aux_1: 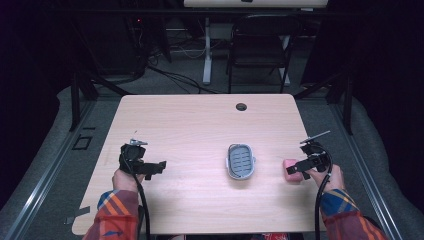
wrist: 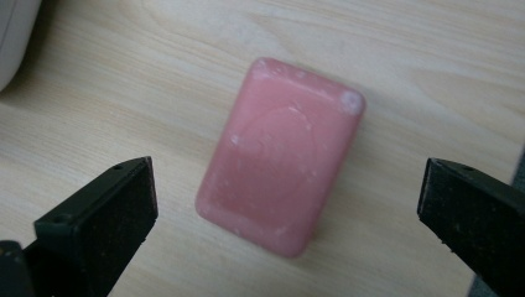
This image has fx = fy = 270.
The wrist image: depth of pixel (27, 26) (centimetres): 14
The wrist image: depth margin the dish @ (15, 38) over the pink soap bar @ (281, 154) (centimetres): 2
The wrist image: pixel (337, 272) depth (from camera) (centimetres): 13
